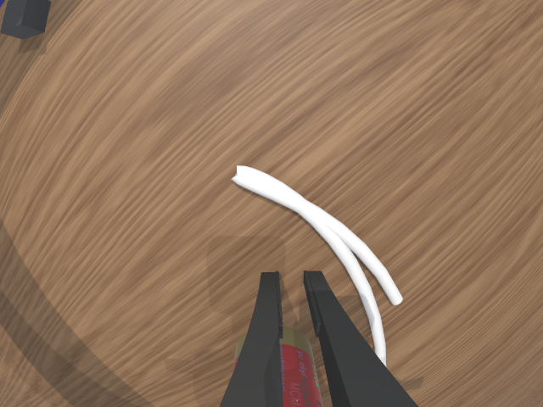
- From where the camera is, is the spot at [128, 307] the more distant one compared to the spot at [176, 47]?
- Yep
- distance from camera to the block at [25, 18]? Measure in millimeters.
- Estimated at 81 millimeters.
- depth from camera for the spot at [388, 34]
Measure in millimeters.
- Somewhere near 105 millimeters.
